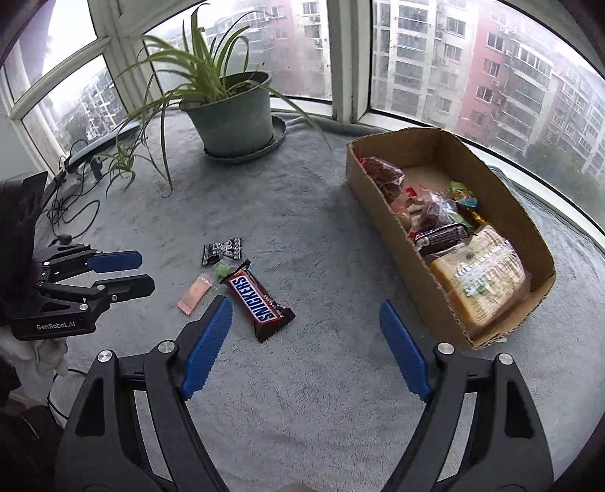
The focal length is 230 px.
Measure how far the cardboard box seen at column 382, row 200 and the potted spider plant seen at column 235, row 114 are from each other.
9.0 in

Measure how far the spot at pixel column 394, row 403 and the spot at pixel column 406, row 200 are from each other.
8.9 in

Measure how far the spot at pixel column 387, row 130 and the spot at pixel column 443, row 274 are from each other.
10.9 in

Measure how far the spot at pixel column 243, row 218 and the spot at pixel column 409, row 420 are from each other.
11.3 in

